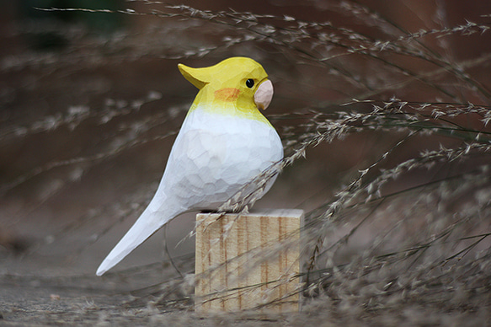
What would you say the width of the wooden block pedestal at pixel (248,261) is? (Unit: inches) 1.8
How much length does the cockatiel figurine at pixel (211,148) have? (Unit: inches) 4.4
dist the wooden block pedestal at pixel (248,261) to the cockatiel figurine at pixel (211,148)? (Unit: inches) 2.0
